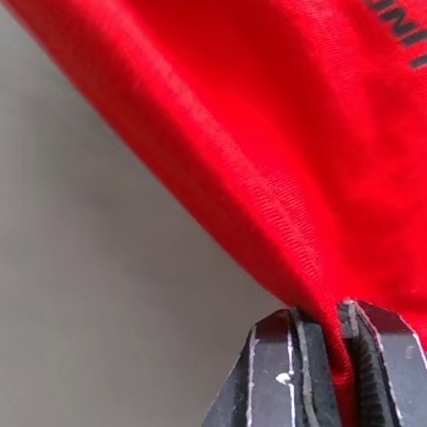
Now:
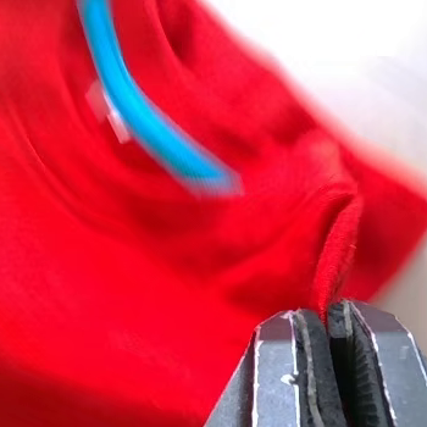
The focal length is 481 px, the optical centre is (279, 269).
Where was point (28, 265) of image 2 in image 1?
out of view
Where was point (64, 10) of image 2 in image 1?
out of view
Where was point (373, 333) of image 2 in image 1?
on the gripper
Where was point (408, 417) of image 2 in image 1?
on the gripper
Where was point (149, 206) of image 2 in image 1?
out of view
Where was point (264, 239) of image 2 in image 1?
out of view
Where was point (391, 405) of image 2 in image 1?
on the gripper
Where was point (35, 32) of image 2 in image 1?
out of view
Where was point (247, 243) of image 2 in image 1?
out of view
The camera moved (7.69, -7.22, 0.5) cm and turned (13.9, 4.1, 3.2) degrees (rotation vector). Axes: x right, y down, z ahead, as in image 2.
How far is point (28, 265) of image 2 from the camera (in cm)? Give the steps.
Match in image 1: out of view, so can't triangulate
Depth ≈ 12.9 cm
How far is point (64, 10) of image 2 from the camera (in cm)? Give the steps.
Match in image 1: out of view, so can't triangulate
Depth ≈ 15.4 cm
